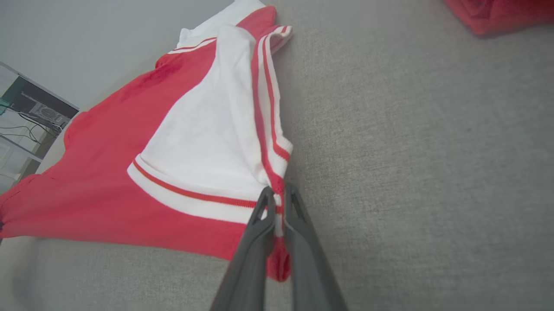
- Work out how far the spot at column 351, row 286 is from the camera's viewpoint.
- Approximately 9.8 cm.
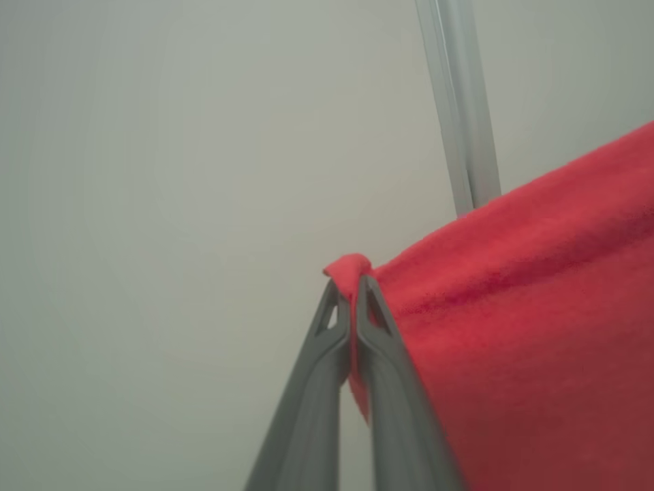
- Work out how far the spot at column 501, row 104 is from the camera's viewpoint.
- Approximately 41.2 cm.
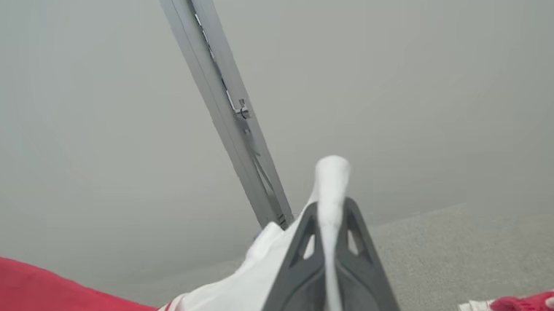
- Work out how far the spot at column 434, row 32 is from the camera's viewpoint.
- Approximately 53.5 cm.
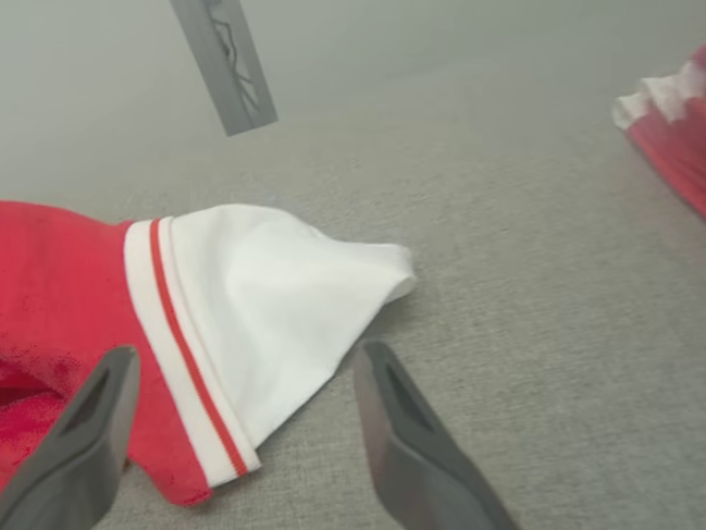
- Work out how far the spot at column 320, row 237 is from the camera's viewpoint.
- Approximately 21.5 cm.
